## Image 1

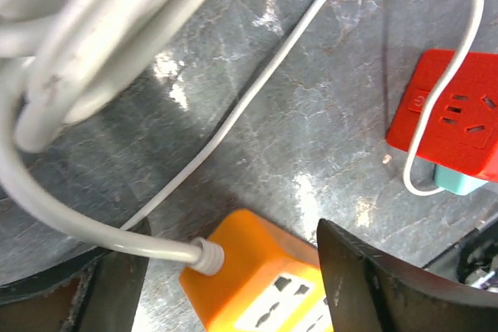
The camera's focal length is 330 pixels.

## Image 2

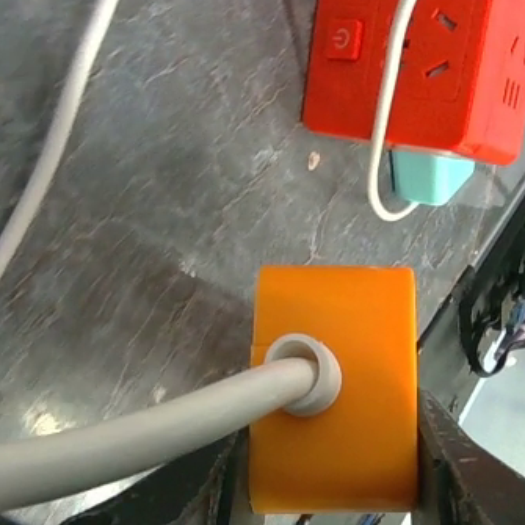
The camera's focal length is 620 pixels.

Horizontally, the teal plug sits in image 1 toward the right.
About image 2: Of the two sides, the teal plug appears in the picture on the right.
